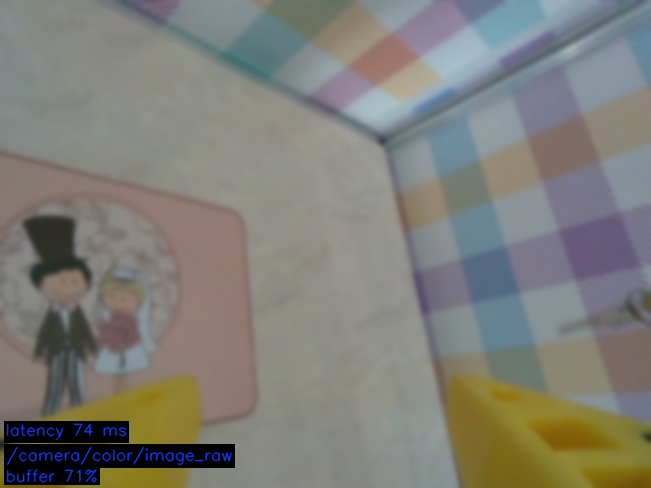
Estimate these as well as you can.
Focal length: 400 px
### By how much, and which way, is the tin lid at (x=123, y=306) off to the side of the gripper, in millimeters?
132 millimetres left, roughly.

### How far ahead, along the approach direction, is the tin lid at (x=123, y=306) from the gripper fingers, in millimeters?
Looks like 153 millimetres.

